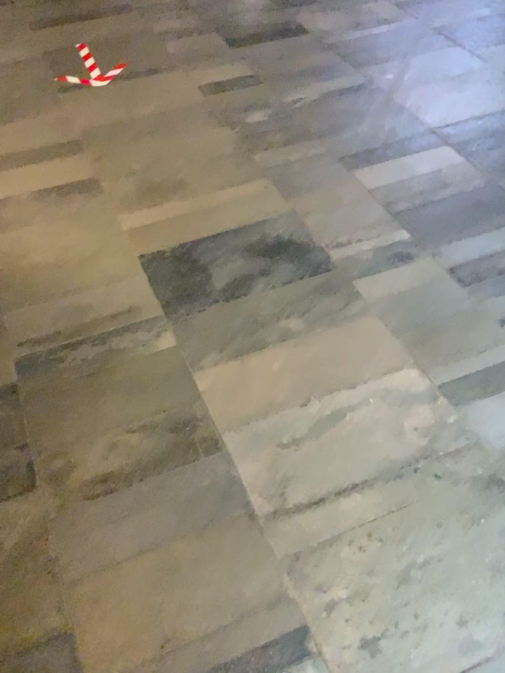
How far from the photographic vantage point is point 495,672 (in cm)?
127

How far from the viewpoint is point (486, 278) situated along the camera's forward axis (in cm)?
204

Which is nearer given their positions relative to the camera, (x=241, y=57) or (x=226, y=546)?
(x=226, y=546)

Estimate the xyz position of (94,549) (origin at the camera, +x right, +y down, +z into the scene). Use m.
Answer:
(-0.36, 0.49, 1.45)

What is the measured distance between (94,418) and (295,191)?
3.91ft

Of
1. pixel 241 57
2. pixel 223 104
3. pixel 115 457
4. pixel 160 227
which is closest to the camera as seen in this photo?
pixel 115 457

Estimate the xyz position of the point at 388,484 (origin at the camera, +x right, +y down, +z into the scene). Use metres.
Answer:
(0.33, 0.36, 1.55)

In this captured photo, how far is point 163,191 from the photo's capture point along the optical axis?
2.42 meters

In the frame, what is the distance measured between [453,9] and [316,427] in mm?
3001

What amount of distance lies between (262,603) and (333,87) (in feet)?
7.96

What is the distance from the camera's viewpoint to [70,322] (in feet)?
6.40

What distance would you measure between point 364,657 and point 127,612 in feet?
1.63

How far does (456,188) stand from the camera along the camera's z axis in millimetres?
2390

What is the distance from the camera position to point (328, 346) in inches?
73.1

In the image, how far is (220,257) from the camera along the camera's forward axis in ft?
7.04

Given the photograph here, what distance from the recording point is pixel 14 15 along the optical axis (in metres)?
3.68

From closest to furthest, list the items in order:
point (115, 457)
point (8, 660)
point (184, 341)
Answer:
point (8, 660) < point (115, 457) < point (184, 341)

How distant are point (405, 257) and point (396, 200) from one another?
323 millimetres

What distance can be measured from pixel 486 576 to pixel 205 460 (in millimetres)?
700

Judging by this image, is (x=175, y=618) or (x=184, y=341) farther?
(x=184, y=341)

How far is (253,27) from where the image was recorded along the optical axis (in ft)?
11.3

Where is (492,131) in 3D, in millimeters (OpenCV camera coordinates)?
(1010, -862, 2664)

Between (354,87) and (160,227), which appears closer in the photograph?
(160,227)
